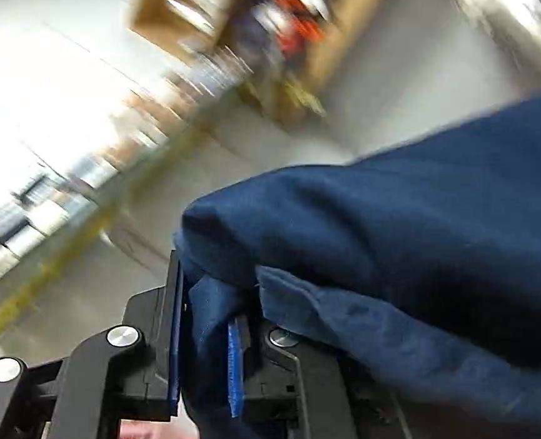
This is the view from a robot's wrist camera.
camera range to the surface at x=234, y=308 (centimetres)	8.9
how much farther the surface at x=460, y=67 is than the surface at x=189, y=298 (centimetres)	128.9
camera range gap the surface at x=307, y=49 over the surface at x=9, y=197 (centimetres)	78.0
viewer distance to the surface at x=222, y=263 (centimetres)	9.3
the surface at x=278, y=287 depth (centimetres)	8.3
